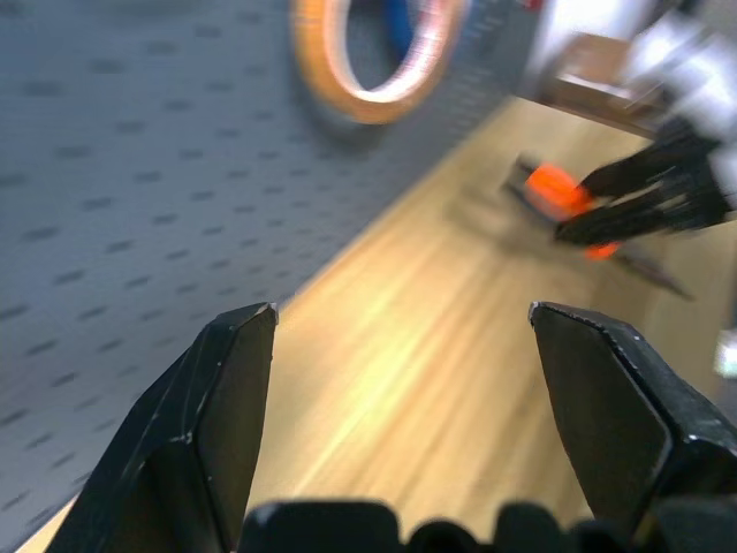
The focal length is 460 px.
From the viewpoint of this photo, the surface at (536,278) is 15.8 in away.
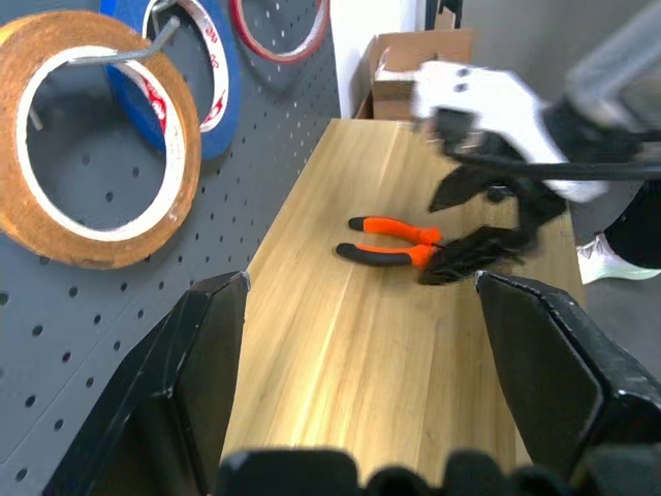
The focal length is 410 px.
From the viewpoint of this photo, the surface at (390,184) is 17.8 in away.
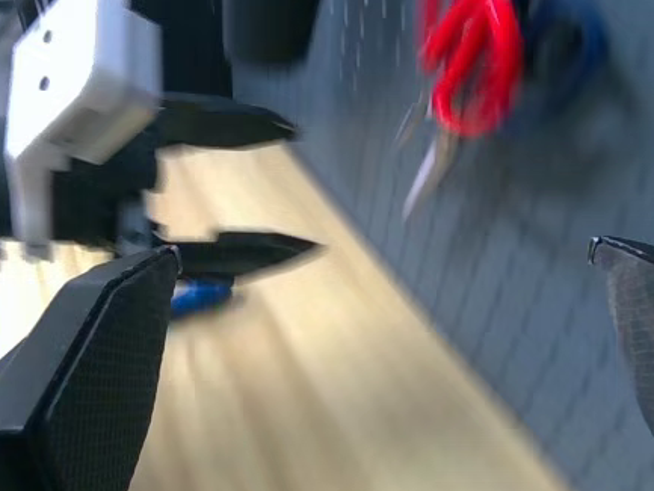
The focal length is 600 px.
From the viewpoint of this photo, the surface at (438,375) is 16.9 in away.
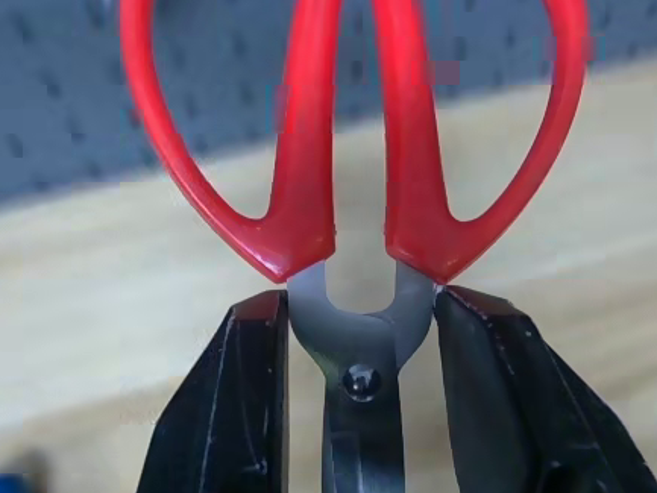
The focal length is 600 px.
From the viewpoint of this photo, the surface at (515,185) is 4.2 in away.
